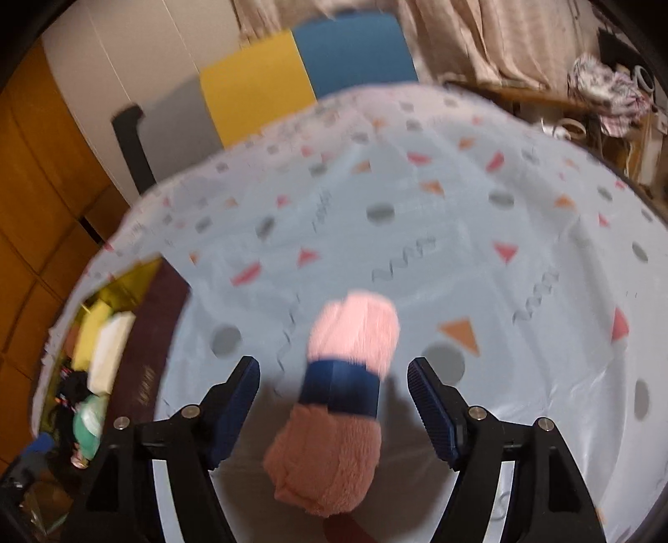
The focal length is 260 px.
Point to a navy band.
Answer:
(338, 401)

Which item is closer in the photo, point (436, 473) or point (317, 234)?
point (436, 473)

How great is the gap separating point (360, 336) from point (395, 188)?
0.211 m

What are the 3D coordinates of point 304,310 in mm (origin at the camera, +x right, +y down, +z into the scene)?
(-22, 15, 204)

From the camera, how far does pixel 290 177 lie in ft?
1.228

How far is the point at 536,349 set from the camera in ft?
0.419

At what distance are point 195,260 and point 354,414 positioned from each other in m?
0.285

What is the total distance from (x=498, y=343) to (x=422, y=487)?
0.103 meters

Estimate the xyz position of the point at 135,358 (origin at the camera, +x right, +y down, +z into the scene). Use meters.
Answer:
(-0.162, 0.055, 0.162)

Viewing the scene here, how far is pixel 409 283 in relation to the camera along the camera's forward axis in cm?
19.5

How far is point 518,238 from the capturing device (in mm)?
187

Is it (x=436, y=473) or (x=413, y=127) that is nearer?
(x=436, y=473)

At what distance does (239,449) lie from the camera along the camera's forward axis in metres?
0.140

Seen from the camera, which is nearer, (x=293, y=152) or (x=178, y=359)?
(x=178, y=359)

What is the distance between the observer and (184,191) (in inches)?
20.01

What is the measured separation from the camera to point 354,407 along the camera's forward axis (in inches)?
4.23

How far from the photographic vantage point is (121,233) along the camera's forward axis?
524 millimetres

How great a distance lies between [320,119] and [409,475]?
0.671m
